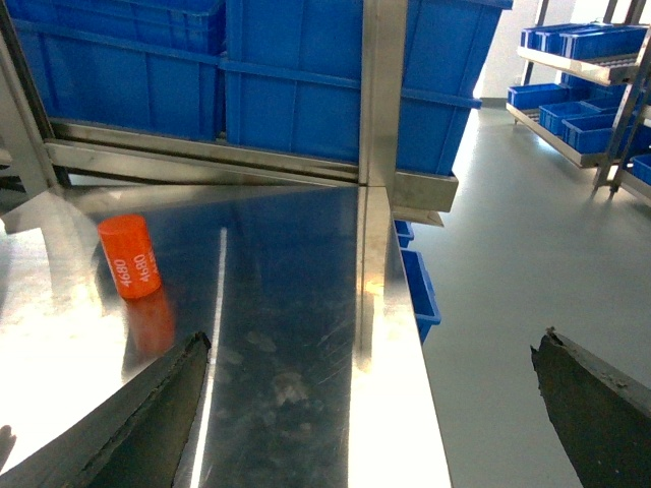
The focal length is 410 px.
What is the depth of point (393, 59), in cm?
63.5
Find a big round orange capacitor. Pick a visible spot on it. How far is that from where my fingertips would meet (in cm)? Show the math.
Where the fingertips would meet: at (368, 345), depth ≈ 10.1 cm
Big round orange capacitor: at (125, 239), depth ≈ 42.2 cm
Forward = object depth - fingertip depth = 42.2 - 10.1 = 32.1 cm
Right of the fingertips ≈ -22.3 cm
Down from the fingertips ≈ -3.7 cm
Total distance = sqrt(forward^2 + right^2 + down^2) = sqrt(32.1^2 + (-22.3)^2 + (-3.7)^2) = 39.3 cm
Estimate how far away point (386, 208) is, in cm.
67.2
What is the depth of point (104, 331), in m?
0.409
